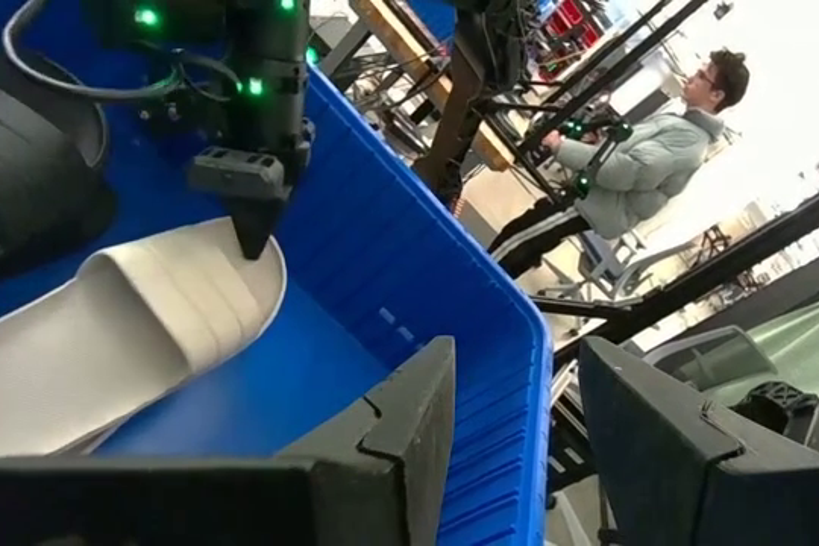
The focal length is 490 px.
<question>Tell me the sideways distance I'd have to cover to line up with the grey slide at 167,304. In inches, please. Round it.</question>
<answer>Left: 8 in</answer>
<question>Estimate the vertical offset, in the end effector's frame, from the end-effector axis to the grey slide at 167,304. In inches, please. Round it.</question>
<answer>Down: 3 in</answer>
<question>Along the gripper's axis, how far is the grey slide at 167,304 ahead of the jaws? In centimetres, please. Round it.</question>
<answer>19 cm</answer>
